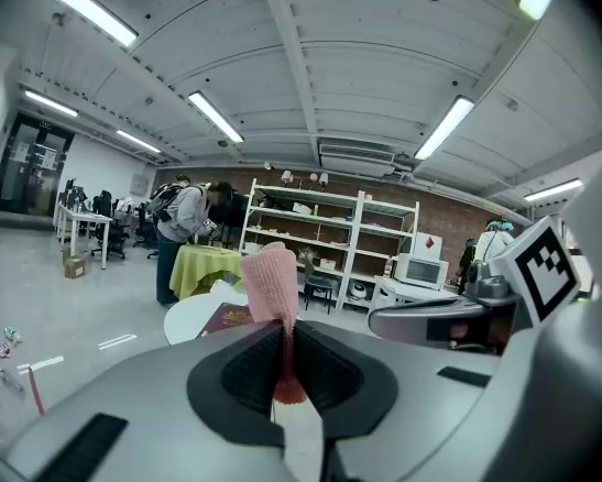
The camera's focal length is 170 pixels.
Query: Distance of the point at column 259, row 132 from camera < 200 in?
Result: yes
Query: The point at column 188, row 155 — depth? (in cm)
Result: ~407.7 cm
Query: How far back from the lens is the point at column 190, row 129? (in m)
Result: ~2.769 m
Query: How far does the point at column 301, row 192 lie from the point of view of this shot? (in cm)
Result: ~283.4 cm
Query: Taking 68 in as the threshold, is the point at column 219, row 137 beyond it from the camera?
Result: yes
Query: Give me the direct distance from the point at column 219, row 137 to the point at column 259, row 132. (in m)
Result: ~0.939 m
